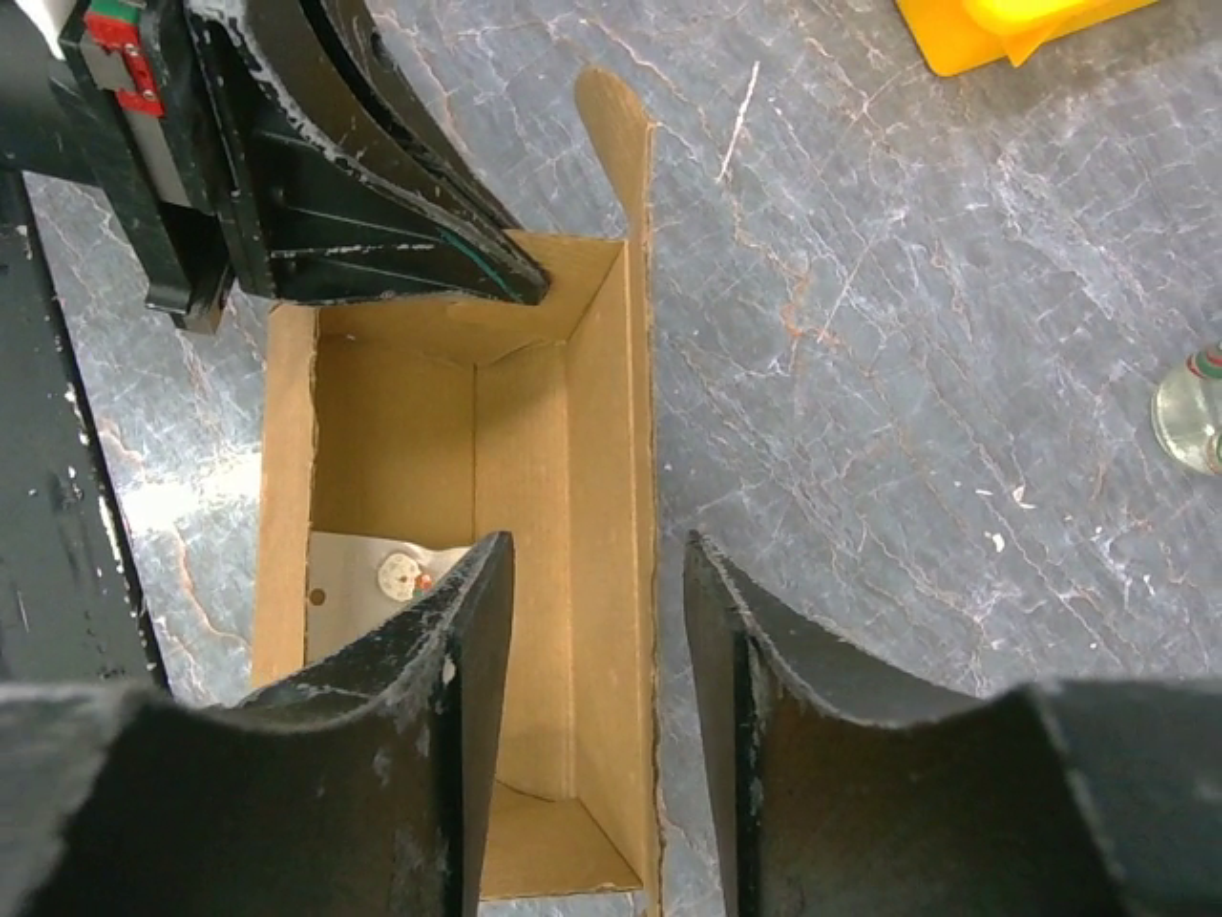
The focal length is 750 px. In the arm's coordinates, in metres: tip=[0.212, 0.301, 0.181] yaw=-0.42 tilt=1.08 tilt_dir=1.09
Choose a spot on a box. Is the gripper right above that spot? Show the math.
Box: at (443, 421)
Spot straight below the gripper: (555, 577)
Error right in the image ≈ -0.045 m
Error up in the image ≈ 0.064 m
Image right, in the arm's axes = (cos(yaw), sin(yaw)) = (cos(-0.42), sin(-0.42)) = (0.913, -0.408)
Image up, in the arm's axes = (-sin(yaw), cos(yaw)) = (0.408, 0.913)
Move = error right × image right + error up × image up = -0.045 × (0.913, -0.408) + 0.064 × (0.408, 0.913) = (-0.015, 0.077) m
Goal = tip + move = (0.212, 0.301) + (-0.015, 0.077) = (0.197, 0.378) m
Distance to move = √((-0.015)² + 0.077²) = 0.078 m
Lined up (within 0.02 m)? 0.078 ≥ 0.02, so no
